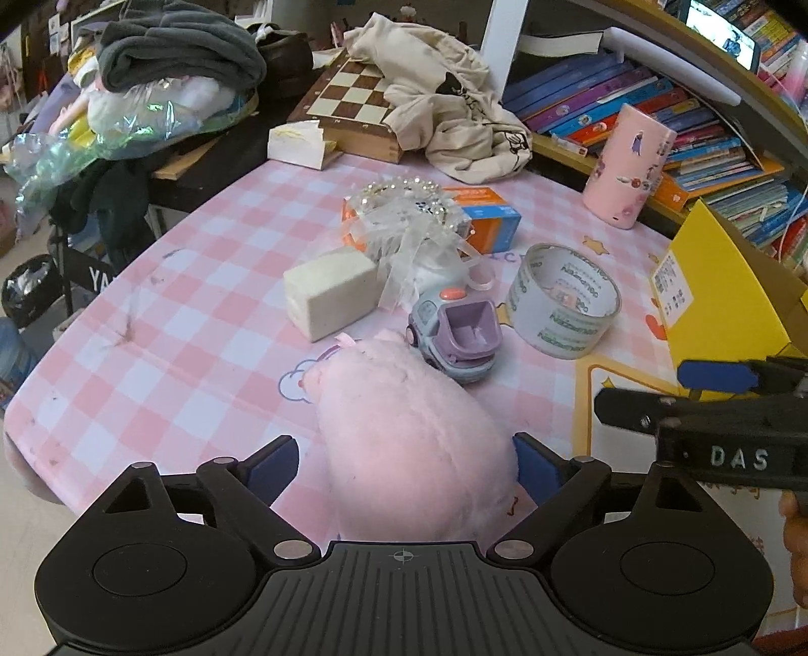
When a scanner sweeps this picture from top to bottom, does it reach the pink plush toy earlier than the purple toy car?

No

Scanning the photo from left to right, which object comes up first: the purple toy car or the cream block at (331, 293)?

The cream block

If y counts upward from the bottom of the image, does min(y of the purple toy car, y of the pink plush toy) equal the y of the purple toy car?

No

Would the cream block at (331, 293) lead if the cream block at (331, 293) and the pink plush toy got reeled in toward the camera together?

No

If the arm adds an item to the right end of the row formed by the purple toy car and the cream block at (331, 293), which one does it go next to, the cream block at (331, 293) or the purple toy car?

The purple toy car

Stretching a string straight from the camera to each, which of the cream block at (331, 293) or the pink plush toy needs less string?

The pink plush toy

